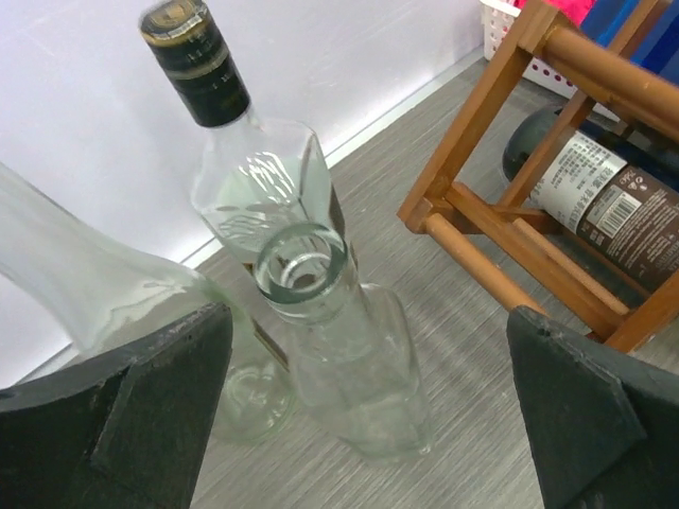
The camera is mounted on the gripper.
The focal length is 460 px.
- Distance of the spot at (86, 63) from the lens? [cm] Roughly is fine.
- About 33 cm
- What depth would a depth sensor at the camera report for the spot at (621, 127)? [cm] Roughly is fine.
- About 32 cm
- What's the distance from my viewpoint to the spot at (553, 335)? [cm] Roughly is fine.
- About 11 cm
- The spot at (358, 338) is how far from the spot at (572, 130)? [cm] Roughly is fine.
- About 23 cm
